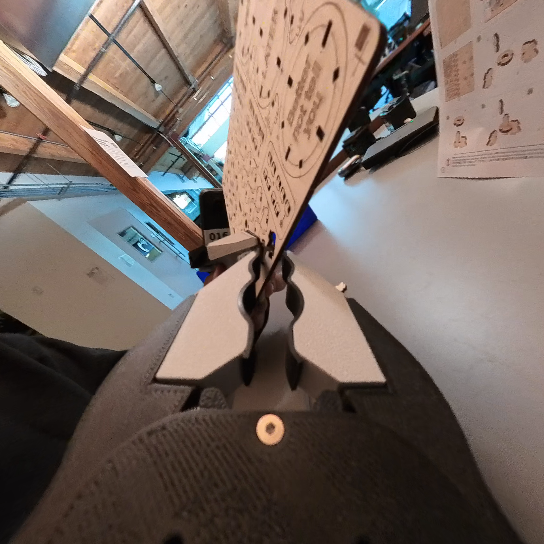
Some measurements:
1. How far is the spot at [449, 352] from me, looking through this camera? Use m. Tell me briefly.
The spot at [449, 352] sits 0.139 m from the camera.
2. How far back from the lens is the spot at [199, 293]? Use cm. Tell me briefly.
The spot at [199, 293] sits 9.5 cm from the camera.
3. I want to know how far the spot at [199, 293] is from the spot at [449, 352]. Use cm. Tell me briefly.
The distance separating the spot at [199, 293] and the spot at [449, 352] is roughly 15.0 cm.
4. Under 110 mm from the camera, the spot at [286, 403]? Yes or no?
no
